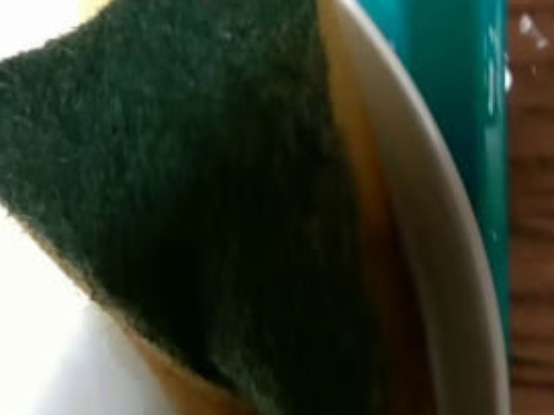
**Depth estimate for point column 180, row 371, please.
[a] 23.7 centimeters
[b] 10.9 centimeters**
[b]

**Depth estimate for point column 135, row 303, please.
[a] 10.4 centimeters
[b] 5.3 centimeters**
[a]

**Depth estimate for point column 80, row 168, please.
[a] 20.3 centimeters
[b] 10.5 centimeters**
[b]

